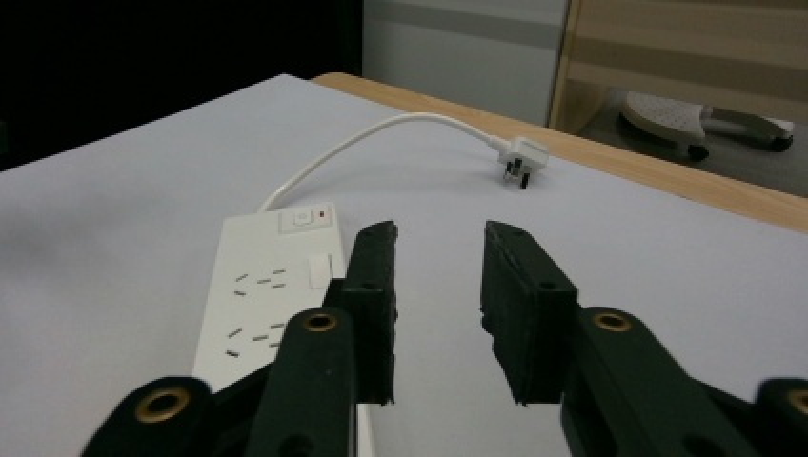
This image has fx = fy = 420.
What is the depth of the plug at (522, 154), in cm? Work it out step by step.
Physical size: about 4.4 cm
Edge pixels: (520, 137), (526, 186)
Size in pixels = sqrt((526 - 520)^2 + (186 - 137)^2) = 49 px
Distance = focal length * physical size / size in pixels = 420 * 4.4 / 49 = 37.7 cm
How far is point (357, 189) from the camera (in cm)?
37.7
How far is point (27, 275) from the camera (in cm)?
30.6
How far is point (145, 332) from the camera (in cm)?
26.0
